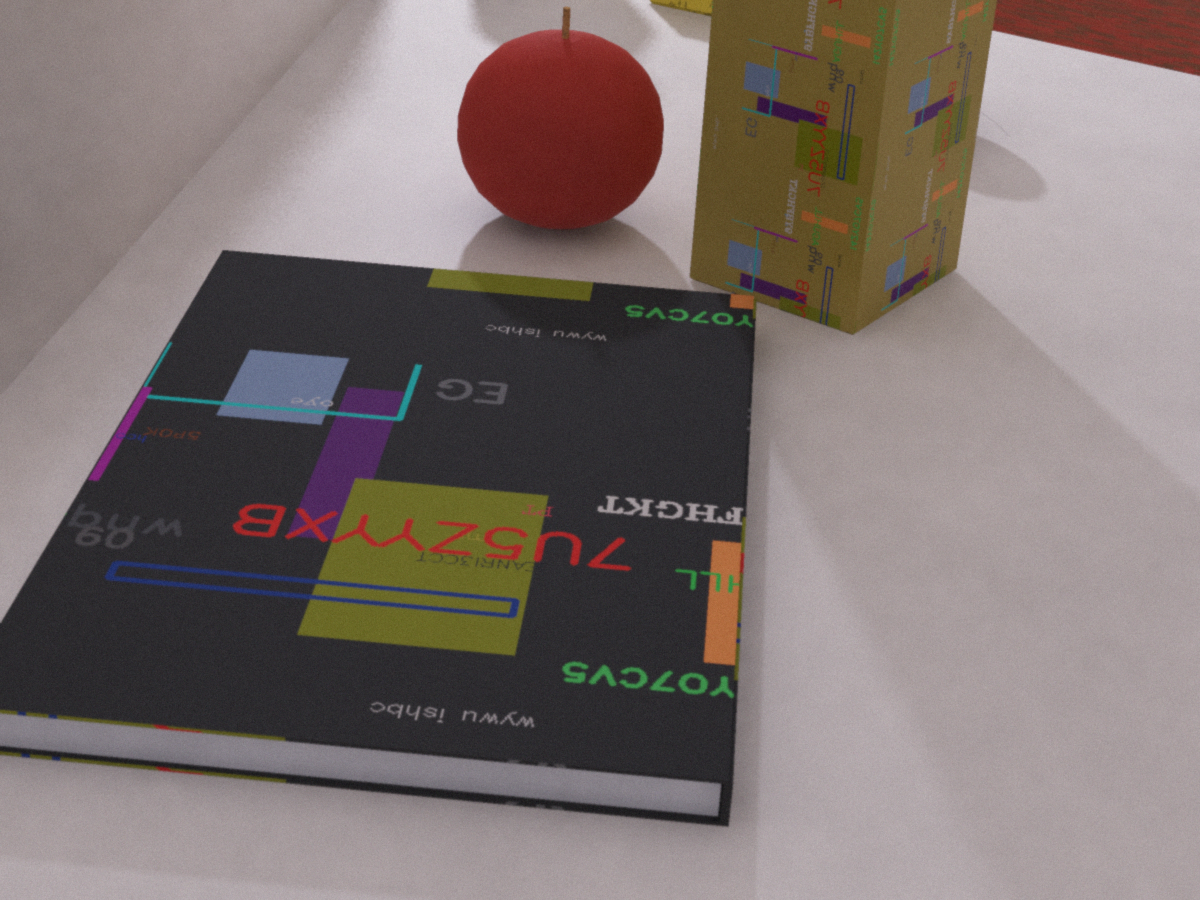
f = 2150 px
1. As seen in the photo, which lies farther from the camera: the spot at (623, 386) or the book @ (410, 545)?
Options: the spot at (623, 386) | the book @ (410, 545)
the spot at (623, 386)
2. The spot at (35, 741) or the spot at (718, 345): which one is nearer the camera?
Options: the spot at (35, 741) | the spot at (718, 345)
the spot at (35, 741)
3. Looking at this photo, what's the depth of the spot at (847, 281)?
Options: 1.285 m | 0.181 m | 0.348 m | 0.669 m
0.669 m
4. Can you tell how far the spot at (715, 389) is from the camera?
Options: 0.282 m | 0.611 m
0.611 m
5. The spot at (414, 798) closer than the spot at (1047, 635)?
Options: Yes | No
Yes
